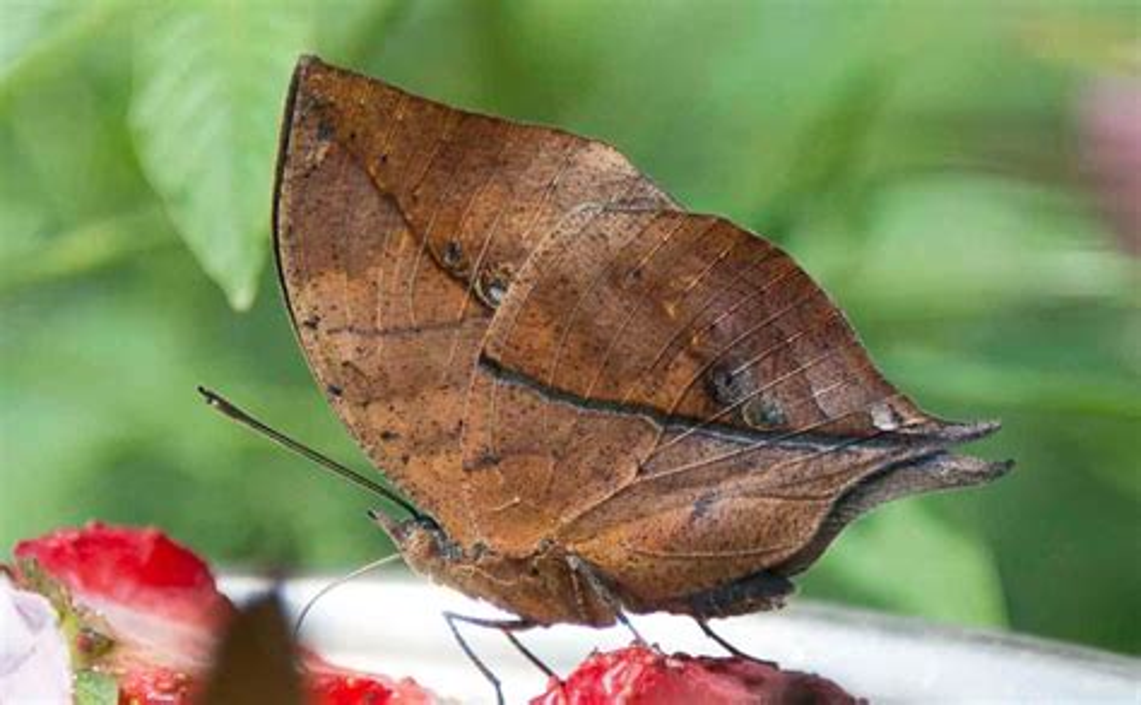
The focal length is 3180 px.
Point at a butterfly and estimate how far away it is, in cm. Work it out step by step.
Position in the image: (578, 362)
Edges: (282, 181), (838, 528)
Size in the image = sqrt((838 - 282)**2 + (528 - 181)**2) = 655 px
True size ~ 6.4 cm
Distance from the camera = focal length * true size / size in the image = 3180 * 6.4 / 655 = 31.1 cm
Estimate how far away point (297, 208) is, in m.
0.302
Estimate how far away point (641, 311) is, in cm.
31.3
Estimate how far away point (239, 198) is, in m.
0.402
